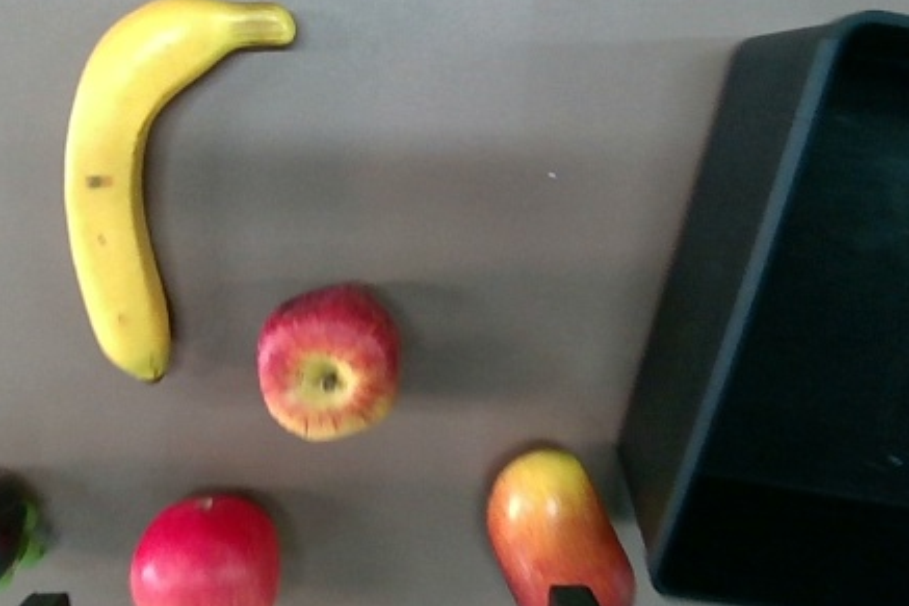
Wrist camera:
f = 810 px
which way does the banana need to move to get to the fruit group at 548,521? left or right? right
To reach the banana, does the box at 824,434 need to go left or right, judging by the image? left
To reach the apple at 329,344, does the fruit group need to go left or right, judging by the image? left
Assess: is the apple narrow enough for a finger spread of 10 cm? yep
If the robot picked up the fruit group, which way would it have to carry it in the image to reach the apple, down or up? up
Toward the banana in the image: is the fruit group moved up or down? up
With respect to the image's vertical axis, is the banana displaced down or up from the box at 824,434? up
